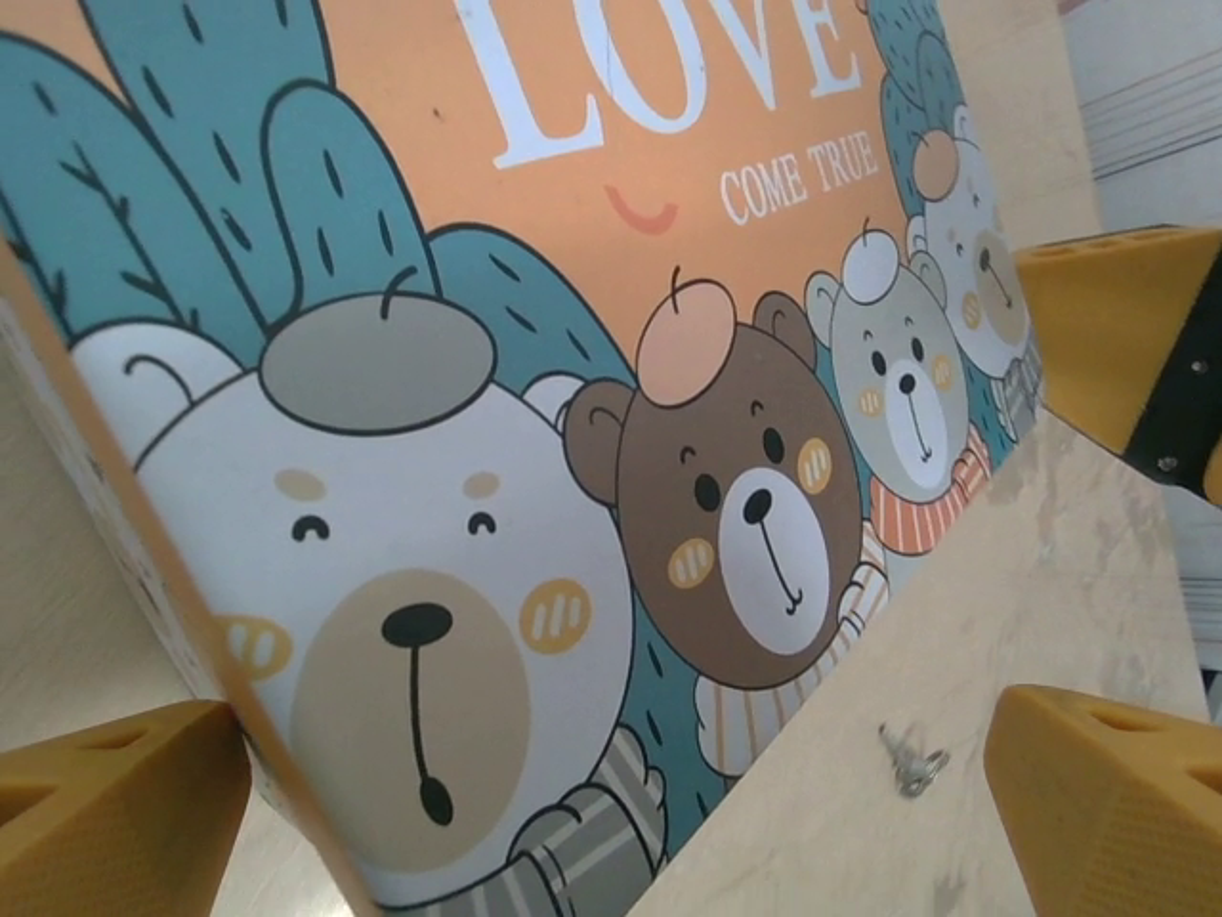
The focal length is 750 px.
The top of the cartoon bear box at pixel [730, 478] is 8 centimeters above the table.
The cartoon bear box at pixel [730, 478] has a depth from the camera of 10 centimeters.
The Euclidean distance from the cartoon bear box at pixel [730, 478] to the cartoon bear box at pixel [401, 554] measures 4 centimeters.
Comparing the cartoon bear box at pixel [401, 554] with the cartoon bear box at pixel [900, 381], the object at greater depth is the cartoon bear box at pixel [900, 381].
